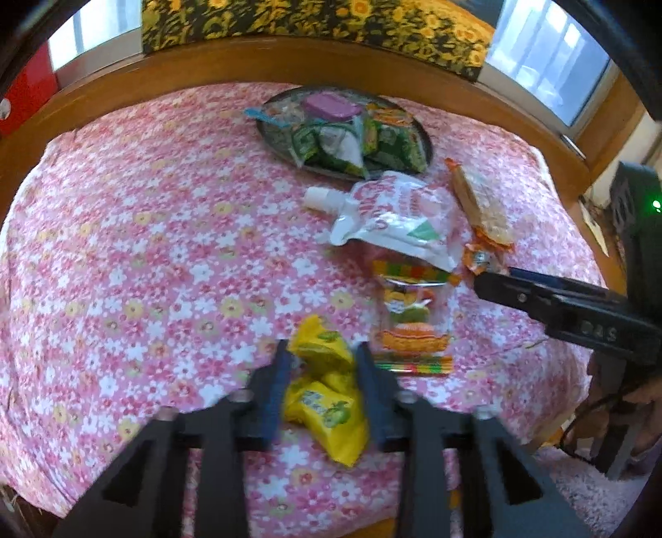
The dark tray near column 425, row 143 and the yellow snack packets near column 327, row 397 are 248 mm apart.
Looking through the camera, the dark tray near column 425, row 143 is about 216 mm away.
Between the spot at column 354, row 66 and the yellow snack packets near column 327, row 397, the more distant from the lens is the spot at column 354, row 66.
